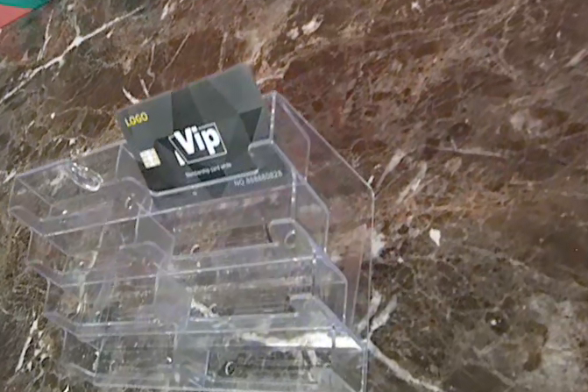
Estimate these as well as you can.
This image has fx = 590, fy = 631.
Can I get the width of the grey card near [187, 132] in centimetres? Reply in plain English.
About 4.4 cm.
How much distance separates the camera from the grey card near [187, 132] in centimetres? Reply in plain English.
About 28.6 cm from the camera.
